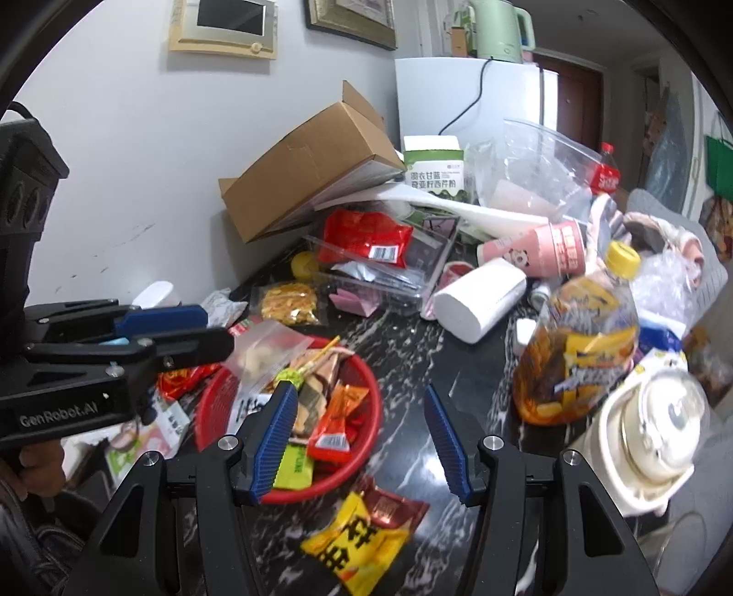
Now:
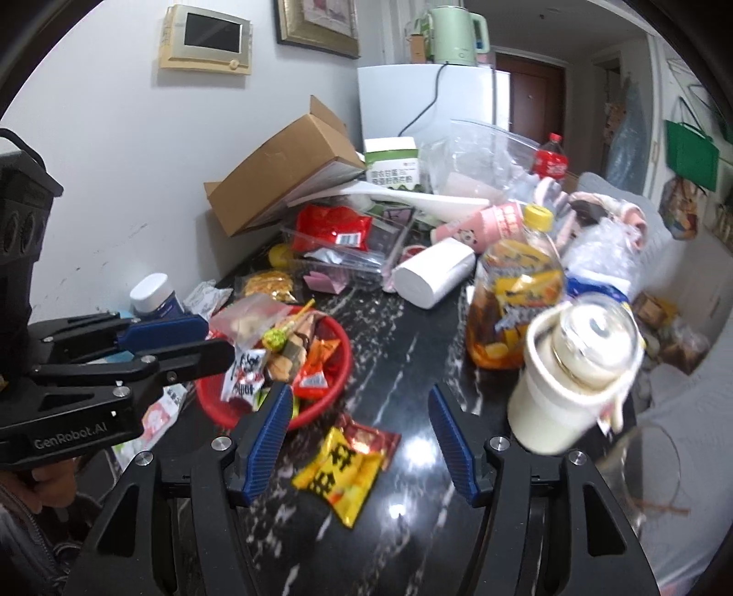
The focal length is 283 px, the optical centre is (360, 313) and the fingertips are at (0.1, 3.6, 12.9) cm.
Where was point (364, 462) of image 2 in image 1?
[384, 541]
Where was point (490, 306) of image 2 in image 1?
[553, 363]
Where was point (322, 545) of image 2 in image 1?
out of view
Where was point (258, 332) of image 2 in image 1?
[269, 371]
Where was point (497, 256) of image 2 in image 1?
[569, 301]
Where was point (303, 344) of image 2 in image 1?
[322, 390]
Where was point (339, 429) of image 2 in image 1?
[359, 493]
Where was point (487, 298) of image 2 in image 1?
[551, 352]
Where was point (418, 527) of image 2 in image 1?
out of view
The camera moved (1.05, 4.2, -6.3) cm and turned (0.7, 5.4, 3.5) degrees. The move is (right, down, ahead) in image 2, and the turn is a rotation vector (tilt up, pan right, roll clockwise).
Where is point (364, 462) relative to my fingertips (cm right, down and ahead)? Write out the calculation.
In image 1: (384, 541)
Lens distortion: too large to triangulate
Estimated depth ≈ 22.5 cm
Right of the camera ≈ 0.3 cm
Down from the camera ≈ 13.2 cm
Offset = (right, down, depth) − fingertips = (0.3, 13.2, 22.5) − (0.1, 3.6, 12.9) = (0.2, 9.6, 9.6) cm
Between the fingers? no
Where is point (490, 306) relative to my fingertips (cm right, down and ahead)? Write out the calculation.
In image 1: (553, 363)
Lens distortion: too large to triangulate
Estimated depth ≈ 26.9 cm
Right of the camera ≈ 13.4 cm
Down from the camera ≈ -0.7 cm
Offset = (right, down, depth) − fingertips = (13.4, -0.7, 26.9) − (0.1, 3.6, 12.9) = (13.3, -4.3, 14.0) cm
Between the fingers? no
